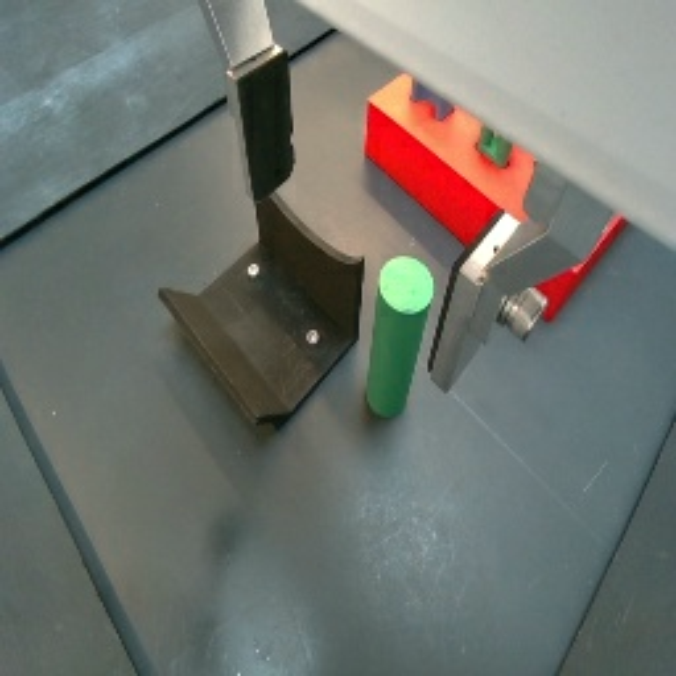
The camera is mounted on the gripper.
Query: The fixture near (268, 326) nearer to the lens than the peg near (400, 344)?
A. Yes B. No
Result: B.
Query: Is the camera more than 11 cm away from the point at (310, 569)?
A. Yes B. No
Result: A.
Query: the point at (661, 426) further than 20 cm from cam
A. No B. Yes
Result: B.
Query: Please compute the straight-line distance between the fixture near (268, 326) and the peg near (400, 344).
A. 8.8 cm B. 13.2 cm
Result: B.
